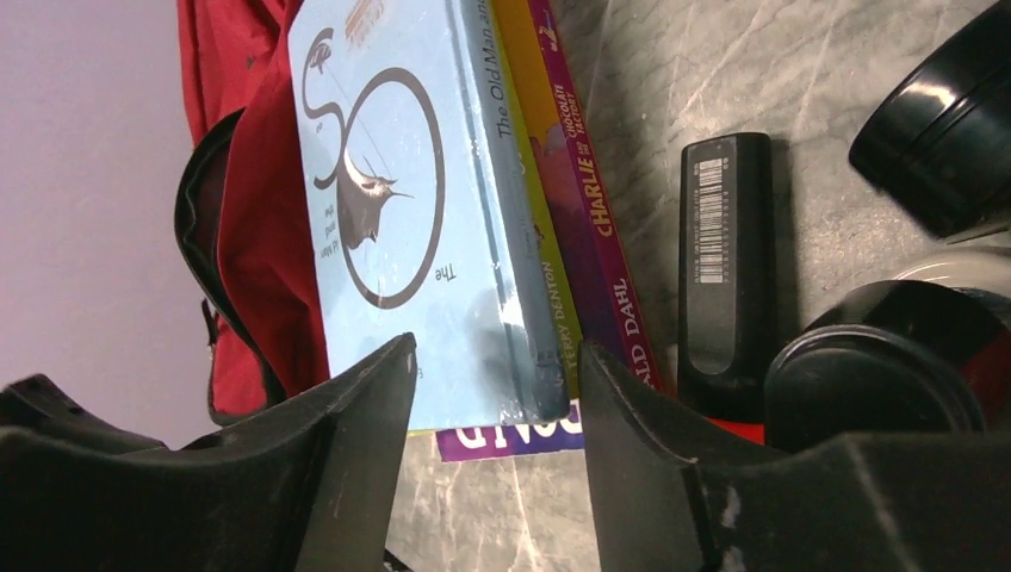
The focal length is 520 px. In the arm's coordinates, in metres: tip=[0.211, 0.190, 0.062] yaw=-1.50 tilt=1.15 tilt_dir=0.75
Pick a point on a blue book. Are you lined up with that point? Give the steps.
Blue book: pixel (429, 273)
Going straight down, the gripper lands at: (496, 348)
Offset right in the image: about -0.037 m
Offset up in the image: about 0.021 m
Image right, in the arm's axes = (cos(yaw), sin(yaw)) = (cos(-1.50), sin(-1.50)) = (0.071, -0.997)
Image up, in the arm's axes = (-sin(yaw), cos(yaw)) = (0.997, 0.071)
Move = offset right * image right + offset up * image up = -0.037 * (0.071, -0.997) + 0.021 * (0.997, 0.071) = (0.018, 0.038) m
Goal = tip + move = (0.211, 0.190) + (0.018, 0.038) = (0.229, 0.228) m
Distance to move = sqrt(0.018^2 + 0.038^2) = 0.042 m
Lined up (within 0.02 m)? 0.042 >= 0.02, so no
